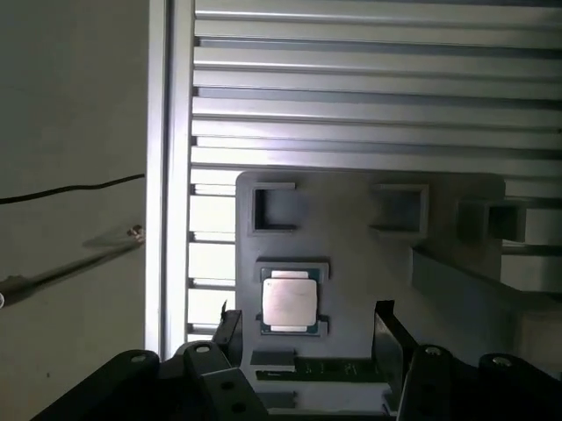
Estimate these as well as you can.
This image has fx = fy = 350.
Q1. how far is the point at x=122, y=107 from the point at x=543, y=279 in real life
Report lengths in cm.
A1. 115.8

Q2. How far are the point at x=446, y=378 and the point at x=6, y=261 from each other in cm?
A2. 142.0

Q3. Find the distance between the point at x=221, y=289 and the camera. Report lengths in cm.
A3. 29.3

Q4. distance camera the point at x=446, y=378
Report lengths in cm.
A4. 9.1

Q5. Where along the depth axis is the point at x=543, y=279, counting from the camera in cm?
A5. 28.6

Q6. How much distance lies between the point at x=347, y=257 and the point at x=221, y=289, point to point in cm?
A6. 10.8

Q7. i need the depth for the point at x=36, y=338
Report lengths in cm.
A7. 116.6

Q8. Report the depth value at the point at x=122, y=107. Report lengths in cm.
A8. 109.8

